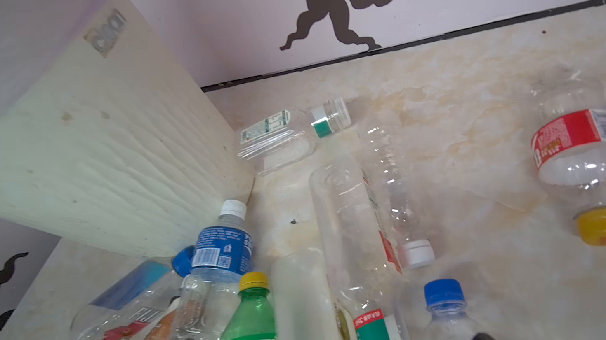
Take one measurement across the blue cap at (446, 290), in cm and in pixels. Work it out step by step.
Actual size: about 2.9 cm
Endpoints: (425, 294), (461, 288)
Size in the image = sqrt((461 - 425)^2 + (294 - 288)^2) = 36 px
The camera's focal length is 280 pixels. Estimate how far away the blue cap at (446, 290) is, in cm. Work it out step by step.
Distance from the camera = focal length * actual size / size in the image = 280 * 2.9 / 36 = 22.6 cm
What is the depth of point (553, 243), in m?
0.244
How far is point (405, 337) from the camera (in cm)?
21.6
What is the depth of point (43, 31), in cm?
19.5
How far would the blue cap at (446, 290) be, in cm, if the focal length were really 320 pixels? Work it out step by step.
Distance from the camera = focal length * actual size / size in the image = 320 * 2.9 / 36 = 25.8 cm
